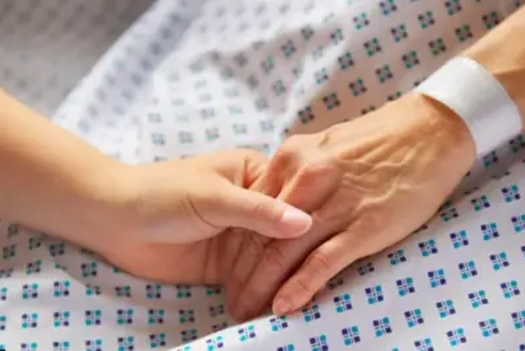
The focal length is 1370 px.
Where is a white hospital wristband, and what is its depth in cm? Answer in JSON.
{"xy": [475, 102], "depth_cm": 79.8}
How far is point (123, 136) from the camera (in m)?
0.900
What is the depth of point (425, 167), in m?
0.798
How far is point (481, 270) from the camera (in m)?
0.783
